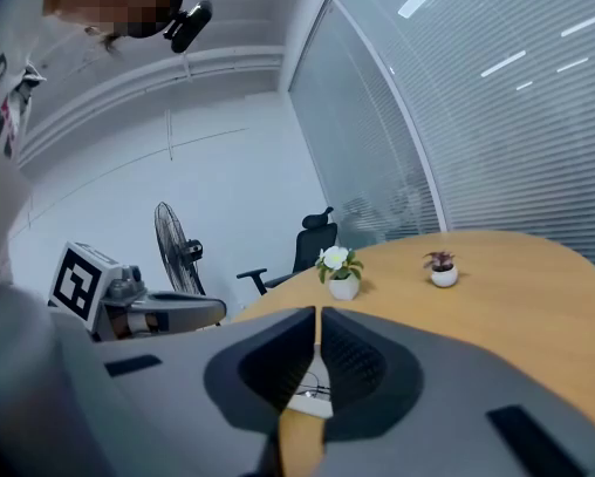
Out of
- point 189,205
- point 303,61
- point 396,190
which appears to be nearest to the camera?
point 396,190

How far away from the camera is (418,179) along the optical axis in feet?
2.287

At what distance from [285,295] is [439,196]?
786 millimetres

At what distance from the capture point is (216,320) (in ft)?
0.630

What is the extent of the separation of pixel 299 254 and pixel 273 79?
7.242ft

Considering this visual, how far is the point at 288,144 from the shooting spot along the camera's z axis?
1764 mm

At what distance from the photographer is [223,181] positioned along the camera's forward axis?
1.653 meters

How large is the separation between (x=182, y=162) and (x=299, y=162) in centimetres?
122.3

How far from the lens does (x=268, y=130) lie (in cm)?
173.6

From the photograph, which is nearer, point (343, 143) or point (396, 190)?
point (396, 190)

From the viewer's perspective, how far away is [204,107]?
159.8cm

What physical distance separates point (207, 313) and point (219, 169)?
1.788m

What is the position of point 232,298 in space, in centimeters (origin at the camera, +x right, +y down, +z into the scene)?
(-63.6, 58.3, 167.4)

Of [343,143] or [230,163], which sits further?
[230,163]

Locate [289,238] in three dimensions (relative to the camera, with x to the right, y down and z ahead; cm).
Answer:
(-7.7, 0.1, 176.5)

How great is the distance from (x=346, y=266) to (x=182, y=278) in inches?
51.50

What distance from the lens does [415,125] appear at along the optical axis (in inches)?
22.87

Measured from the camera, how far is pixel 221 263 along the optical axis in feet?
5.436

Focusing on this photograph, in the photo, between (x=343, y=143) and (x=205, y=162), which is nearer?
(x=343, y=143)

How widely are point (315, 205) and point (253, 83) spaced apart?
5.732 feet

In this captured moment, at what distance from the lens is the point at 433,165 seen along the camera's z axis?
0.591 metres

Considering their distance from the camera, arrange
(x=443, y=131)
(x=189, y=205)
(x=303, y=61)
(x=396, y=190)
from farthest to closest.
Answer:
(x=189, y=205) → (x=303, y=61) → (x=396, y=190) → (x=443, y=131)

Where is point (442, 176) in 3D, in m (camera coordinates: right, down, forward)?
(0.617, -0.258, 0.574)
